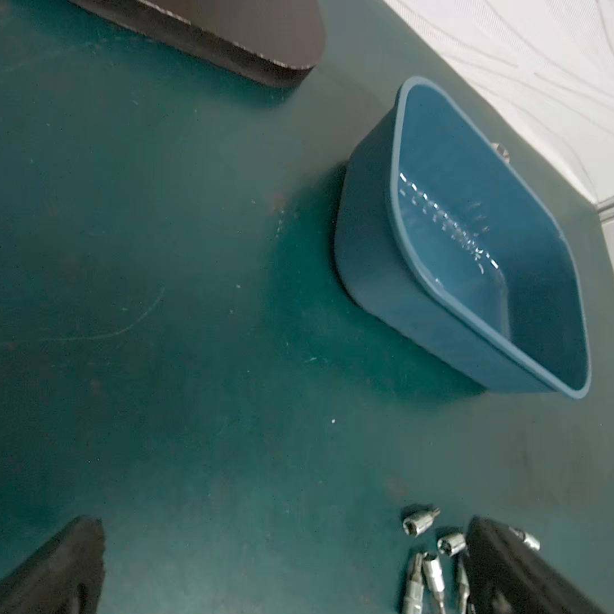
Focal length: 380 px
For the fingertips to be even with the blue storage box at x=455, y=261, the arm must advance 0.263 m.
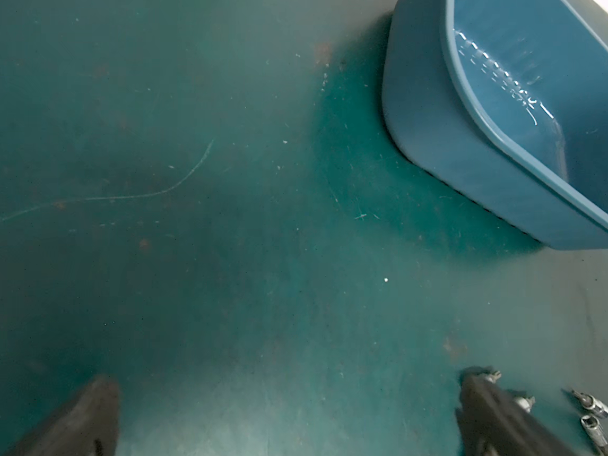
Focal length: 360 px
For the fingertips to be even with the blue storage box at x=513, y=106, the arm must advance 0.245 m.
